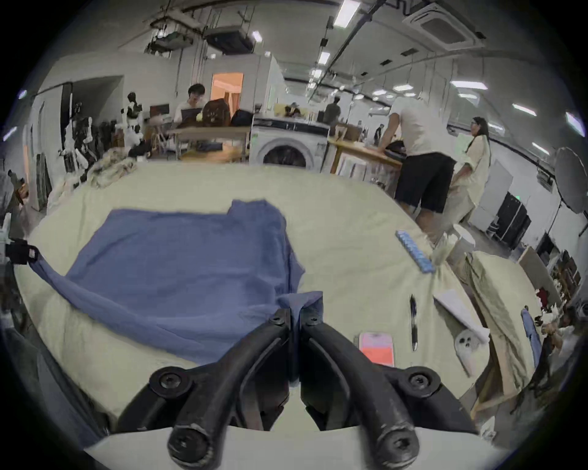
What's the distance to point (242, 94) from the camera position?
4.35 m

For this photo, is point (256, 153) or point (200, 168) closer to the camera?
point (200, 168)

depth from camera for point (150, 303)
0.23 m

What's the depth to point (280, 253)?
0.36 m

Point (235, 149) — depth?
1.74 m

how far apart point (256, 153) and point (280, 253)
1.16 m

